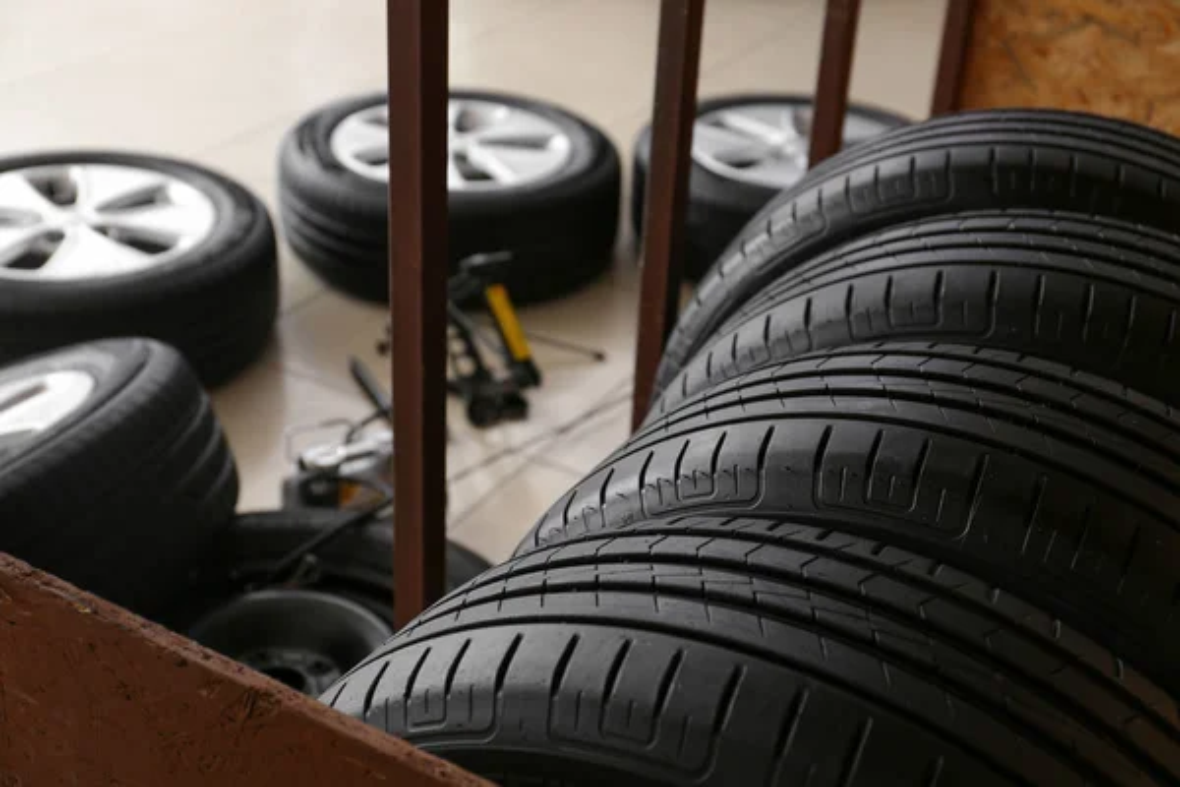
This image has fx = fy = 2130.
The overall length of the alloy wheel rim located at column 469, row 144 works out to 1.5 feet.
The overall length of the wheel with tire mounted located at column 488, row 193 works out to 2.1 feet.
